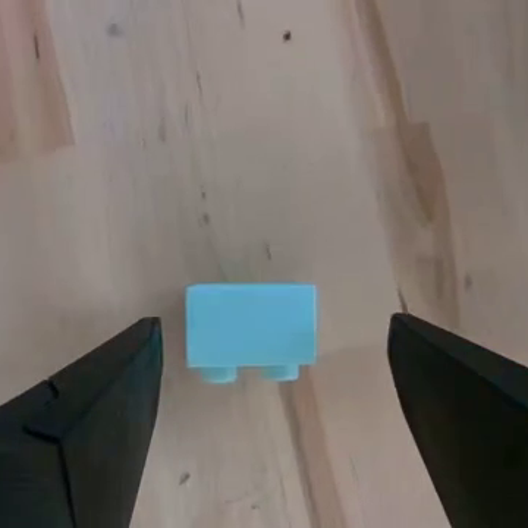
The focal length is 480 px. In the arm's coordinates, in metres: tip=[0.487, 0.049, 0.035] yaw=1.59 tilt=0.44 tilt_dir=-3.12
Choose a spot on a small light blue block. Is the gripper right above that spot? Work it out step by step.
Small light blue block: at (250, 332)
Spot straight below the gripper: (283, 339)
Offset right in the image ≈ -0.008 m
Offset up in the image ≈ 0.002 m
Image right, in the arm's axes = (cos(yaw), sin(yaw)) = (cos(1.59), sin(1.59)) = (-0.019, 1.000)
Image up, in the arm's axes = (-sin(yaw), cos(yaw)) = (-1.000, -0.019)
Move = offset right × image right + offset up × image up = -0.008 × (-0.019, 1.000) + 0.002 × (-1.000, -0.019) = (-0.002, -0.008) m
Target = tip + move = (0.487, 0.049) + (-0.002, -0.008) = (0.485, 0.041) m
Distance to move = √((-0.002)² + (-0.008)²) = 0.008 m
Lined up (within 0.02 m)? 0.008 < 0.02, so yes
